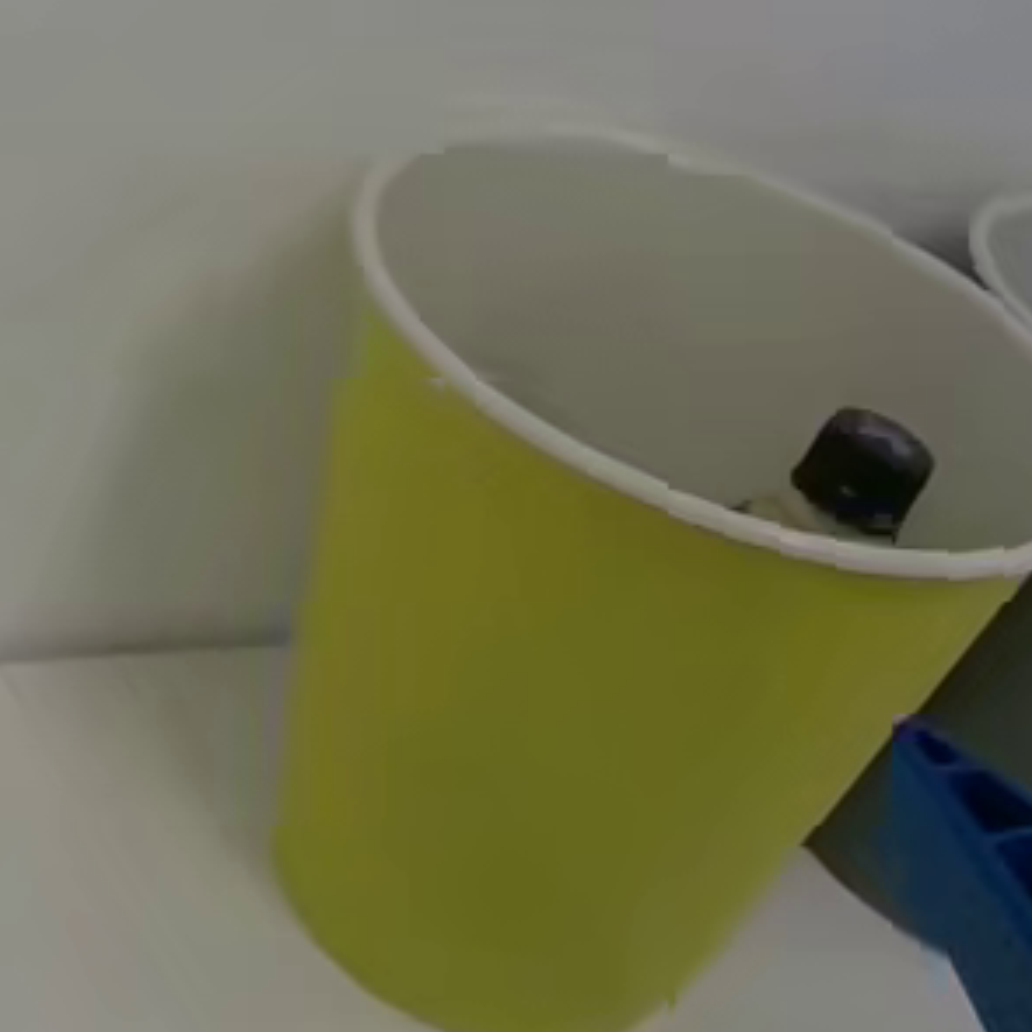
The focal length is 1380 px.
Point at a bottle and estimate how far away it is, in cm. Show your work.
Location: (858, 474)
Edge pixels: (802, 457), (908, 511)
Apparent size = sqrt((908 - 802)**2 + (511 - 457)**2) = 119 px
Actual size ~ 3.5 cm
Distance from the camera = focal length * actual size / apparent size = 1380 * 3.5 / 119 = 40.6 cm
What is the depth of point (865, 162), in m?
0.489
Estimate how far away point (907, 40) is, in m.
0.463
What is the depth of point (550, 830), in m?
0.361
